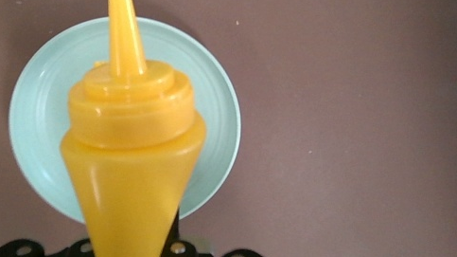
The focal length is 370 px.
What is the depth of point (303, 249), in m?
0.393
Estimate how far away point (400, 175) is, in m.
0.375
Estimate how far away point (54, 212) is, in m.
0.366
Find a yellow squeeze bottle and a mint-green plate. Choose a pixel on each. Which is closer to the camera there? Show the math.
Yellow squeeze bottle: pixel (131, 147), depth: about 10.2 cm
Mint-green plate: pixel (38, 105), depth: about 32.0 cm
Comparison: 10.2 < 32.0
Closer: yellow squeeze bottle
